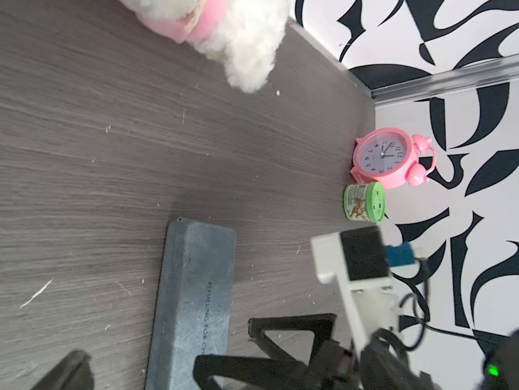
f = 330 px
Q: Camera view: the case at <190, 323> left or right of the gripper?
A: The case at <190, 323>? left.
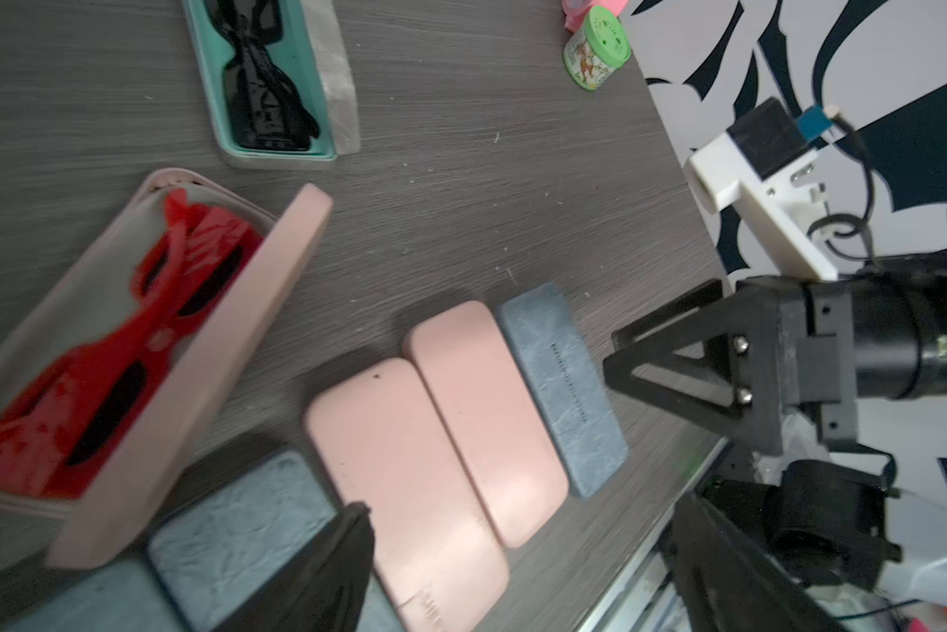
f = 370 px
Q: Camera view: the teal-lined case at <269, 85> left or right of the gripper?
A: The teal-lined case at <269, 85>? left.
